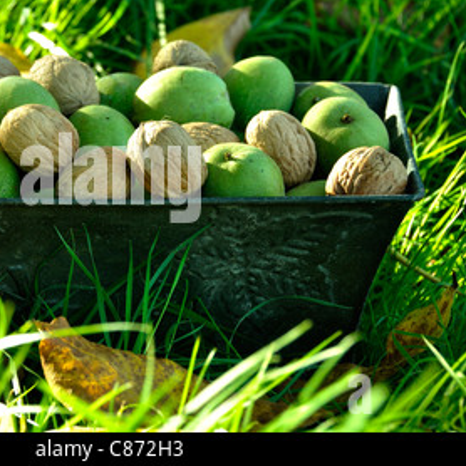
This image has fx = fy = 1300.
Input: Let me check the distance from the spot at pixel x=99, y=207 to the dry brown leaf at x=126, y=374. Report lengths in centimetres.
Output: Looks like 8.1 centimetres.
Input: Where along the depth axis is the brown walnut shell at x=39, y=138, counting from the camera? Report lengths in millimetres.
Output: The depth is 650 millimetres.
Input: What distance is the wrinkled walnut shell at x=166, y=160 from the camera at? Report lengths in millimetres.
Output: 633 millimetres, roughly.
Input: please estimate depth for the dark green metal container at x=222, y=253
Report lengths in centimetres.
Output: Estimated at 64.0 centimetres.
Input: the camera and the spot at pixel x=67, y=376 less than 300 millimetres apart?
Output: No.
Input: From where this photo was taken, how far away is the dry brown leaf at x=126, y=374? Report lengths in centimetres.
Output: Close to 60.0 centimetres.
